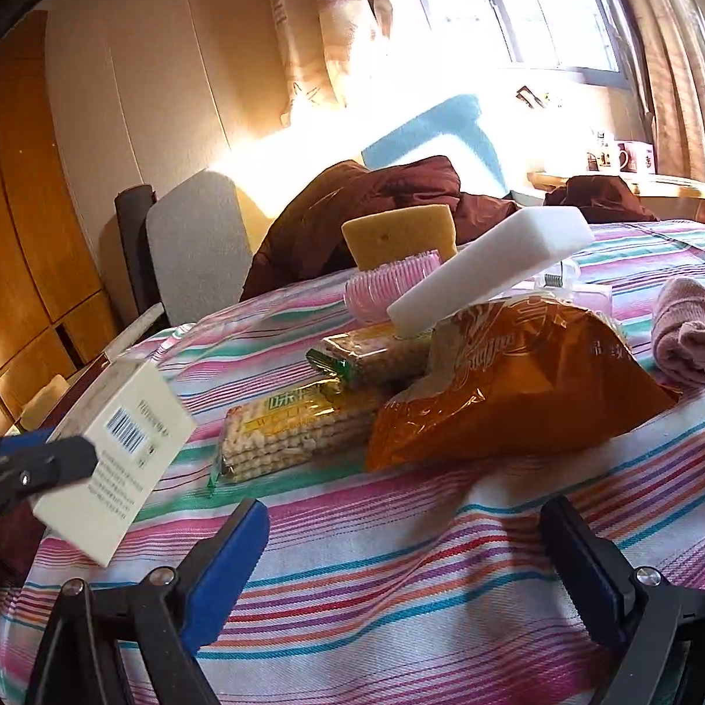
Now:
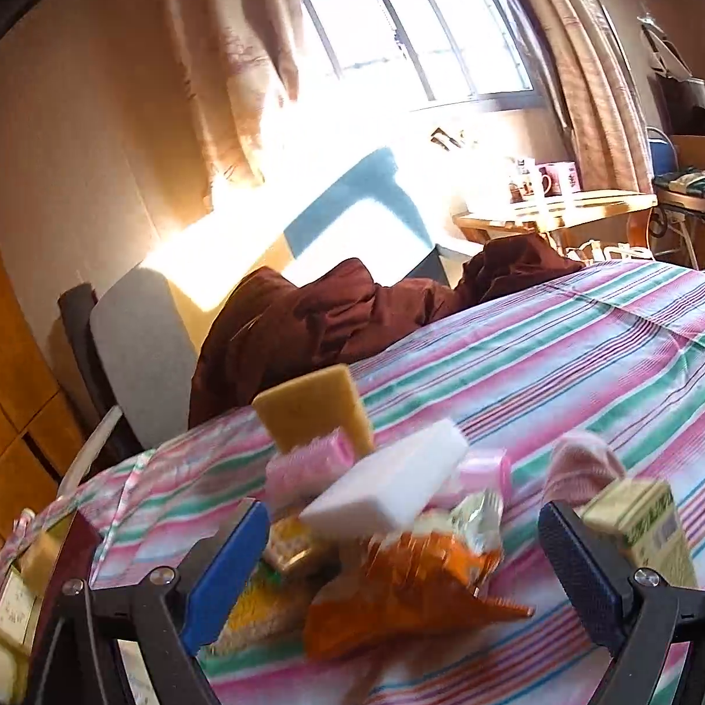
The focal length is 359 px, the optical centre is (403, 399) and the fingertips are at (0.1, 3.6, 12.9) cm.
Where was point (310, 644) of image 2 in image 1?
[377, 450]
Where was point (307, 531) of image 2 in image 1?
[391, 332]
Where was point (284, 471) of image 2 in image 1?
[368, 283]
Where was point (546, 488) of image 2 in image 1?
[658, 318]
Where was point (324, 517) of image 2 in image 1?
[422, 291]
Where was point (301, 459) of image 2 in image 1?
[390, 272]
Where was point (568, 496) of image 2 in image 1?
[683, 317]
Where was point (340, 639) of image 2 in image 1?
[426, 429]
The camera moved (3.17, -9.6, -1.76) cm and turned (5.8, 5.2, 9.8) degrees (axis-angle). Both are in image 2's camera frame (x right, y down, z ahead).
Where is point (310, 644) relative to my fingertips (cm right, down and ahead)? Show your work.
Same point in image 1: (377, 450)
Lens distortion: too large to triangulate
Depth ≈ 15.5 cm
Right of the camera ≈ -5.0 cm
Down from the camera ≈ 13.2 cm
Offset = (right, down, depth) - fingertips = (-5.0, 13.2, 15.5) - (0.1, 3.6, 12.9) = (-5.1, 9.6, 2.6) cm
Would closing now pinch that exact spot? no
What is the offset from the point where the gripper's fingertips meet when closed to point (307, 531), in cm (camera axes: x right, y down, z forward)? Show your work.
Same point in image 1: (391, 332)
Lens distortion: too large to triangulate
Depth ≈ 21.0 cm
Right of the camera ≈ -6.1 cm
Down from the camera ≈ 8.3 cm
Offset = (right, down, depth) - fingertips = (-6.1, 8.3, 21.0) - (0.1, 3.6, 12.9) = (-6.2, 4.7, 8.1) cm
Would closing now pinch that exact spot? no
